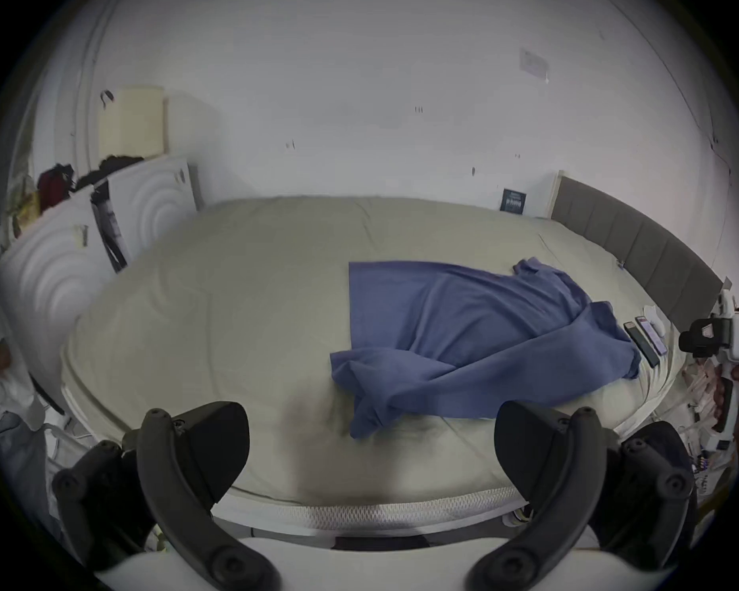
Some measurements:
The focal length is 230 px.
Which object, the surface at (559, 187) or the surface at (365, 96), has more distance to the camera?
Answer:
The surface at (559, 187)
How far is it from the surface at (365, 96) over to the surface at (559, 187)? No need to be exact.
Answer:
125 centimeters
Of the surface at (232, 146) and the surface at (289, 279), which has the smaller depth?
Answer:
The surface at (289, 279)
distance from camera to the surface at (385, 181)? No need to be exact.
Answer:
109 centimeters
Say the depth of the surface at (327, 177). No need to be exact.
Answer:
109 centimeters
